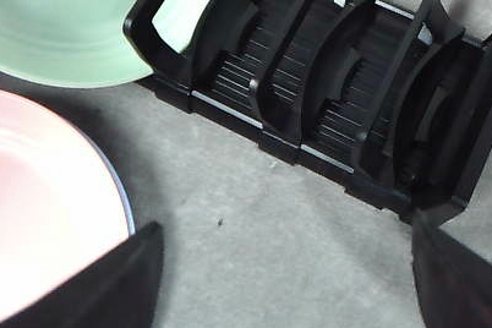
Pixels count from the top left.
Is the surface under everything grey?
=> Yes, the surface is grey.
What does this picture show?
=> It shows a black slotted rack, a pale green dish and a pink dish on a grey surface, with dark gripper fingers at the bottom corners.
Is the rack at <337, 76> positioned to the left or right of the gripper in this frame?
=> Right.
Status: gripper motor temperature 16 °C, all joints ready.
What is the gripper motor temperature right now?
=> The gripper motor is at 16 °C.
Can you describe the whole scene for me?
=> A black rack with curved dividers stands on a mottled grey surface at the upper right. A pale green round dish is at the upper left, and a pink one with a darker rim is below it. Two dark gripper fingers poke in from the bottom corners.
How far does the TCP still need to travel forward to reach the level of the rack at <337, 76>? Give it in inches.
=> About 7.9 inches.
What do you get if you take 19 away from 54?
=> Thirty-five.
